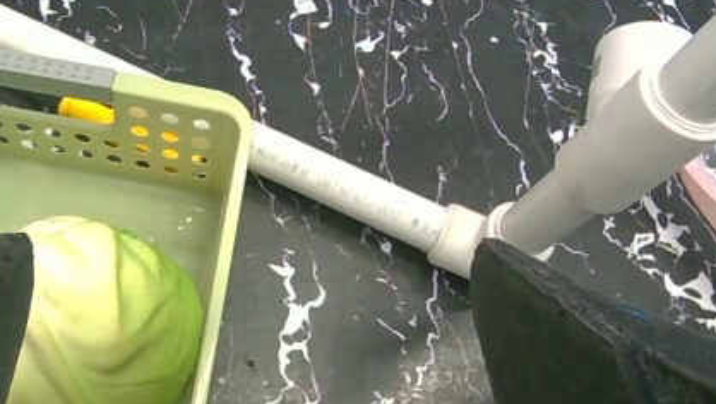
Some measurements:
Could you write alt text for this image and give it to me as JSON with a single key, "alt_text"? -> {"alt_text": "A cabbage in a green plastic basket next to white plastic pipes on a black marble-patterned surface"}
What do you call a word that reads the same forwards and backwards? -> A word that reads the same in both directions is called a palindrome.
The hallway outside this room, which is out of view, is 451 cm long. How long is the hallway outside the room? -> 451 cm
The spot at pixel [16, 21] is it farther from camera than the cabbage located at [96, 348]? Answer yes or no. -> yes
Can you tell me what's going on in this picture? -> A green plastic basket holding a cabbage sits on a black, white-veined marble-patterned surface beside joined white plastic pipes, with dark gripper fingers at the edges.
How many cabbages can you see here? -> There is one cabbage.
